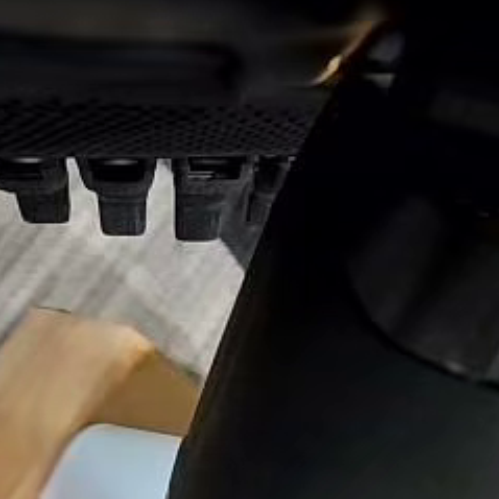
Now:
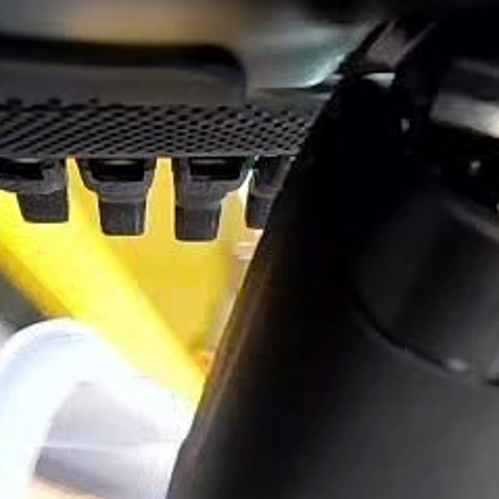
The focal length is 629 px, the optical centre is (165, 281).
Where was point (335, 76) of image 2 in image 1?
on the gripper
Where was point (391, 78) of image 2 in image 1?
on the gripper
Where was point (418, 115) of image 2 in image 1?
on the gripper
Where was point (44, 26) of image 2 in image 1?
on the gripper
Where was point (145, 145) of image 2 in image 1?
on the gripper
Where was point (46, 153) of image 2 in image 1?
on the gripper
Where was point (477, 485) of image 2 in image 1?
on the gripper
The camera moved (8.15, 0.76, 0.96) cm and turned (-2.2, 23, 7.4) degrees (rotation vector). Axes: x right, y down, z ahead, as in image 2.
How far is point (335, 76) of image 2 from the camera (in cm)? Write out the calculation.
In image 1: it moves with the camera, so can't triangulate
Depth: about 6.6 cm
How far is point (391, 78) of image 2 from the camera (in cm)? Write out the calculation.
In image 1: it moves with the camera, so can't triangulate
Depth: about 6.3 cm
